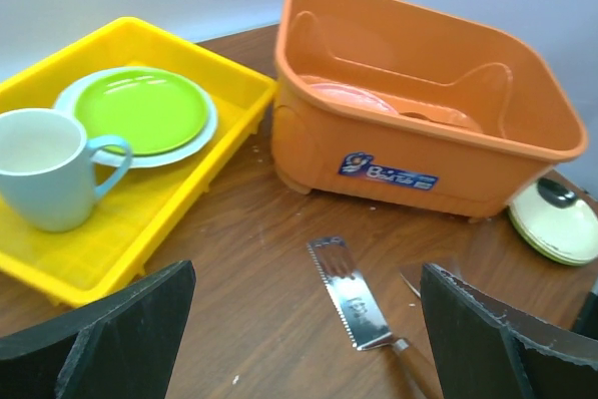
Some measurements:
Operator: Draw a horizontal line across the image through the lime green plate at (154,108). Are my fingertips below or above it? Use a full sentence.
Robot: The fingertips appear below the lime green plate at (154,108) in the image.
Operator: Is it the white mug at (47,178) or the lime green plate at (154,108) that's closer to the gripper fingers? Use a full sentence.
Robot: For the white mug at (47,178) versus the lime green plate at (154,108), the item nearer the tool tip is the white mug.
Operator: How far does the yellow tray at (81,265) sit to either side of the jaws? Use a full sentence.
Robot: The lateral shift required before the jaws line up with the yellow tray at (81,265) is 9.2 inches to the left.
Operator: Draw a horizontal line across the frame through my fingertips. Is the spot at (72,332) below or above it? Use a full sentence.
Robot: In the frame, the spot at (72,332) is below the fingertips.
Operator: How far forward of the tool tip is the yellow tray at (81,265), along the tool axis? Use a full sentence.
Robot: Along where the gripper points, the separation between its tips and the yellow tray at (81,265) is 5.3 inches.
